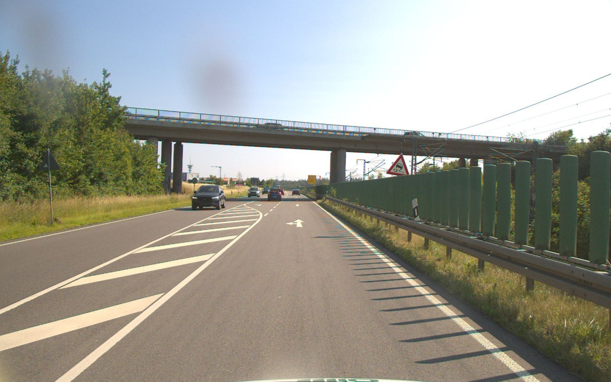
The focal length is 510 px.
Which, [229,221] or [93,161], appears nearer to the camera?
[229,221]

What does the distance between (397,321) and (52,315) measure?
4084 millimetres

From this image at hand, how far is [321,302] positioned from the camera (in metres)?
6.91

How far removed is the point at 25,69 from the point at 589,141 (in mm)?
59903

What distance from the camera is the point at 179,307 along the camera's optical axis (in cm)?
654

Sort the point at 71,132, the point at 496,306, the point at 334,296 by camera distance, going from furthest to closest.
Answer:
the point at 71,132, the point at 334,296, the point at 496,306

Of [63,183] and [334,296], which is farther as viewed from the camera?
[63,183]

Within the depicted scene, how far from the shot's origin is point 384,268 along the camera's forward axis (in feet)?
32.5

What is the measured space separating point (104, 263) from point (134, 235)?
19.8 feet

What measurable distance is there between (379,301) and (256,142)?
58.4m

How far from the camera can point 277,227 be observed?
64.9 feet

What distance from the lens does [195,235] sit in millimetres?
16076

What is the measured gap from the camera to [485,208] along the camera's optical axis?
911cm

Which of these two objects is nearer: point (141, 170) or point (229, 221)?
point (229, 221)

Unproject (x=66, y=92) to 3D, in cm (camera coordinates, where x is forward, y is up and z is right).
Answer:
(3254, 576, -1545)

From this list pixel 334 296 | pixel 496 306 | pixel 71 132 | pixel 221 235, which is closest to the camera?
pixel 496 306

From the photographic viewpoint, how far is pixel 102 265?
9.93 meters

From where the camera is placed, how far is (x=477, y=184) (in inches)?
383

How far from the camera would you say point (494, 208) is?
901 cm

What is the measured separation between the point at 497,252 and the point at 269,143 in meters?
57.1

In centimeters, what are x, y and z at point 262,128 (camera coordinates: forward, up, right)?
(6148, 681, -574)

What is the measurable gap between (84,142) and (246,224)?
16.9 m

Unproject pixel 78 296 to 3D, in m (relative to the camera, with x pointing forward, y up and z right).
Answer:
(7.20, -1.45, -3.25)
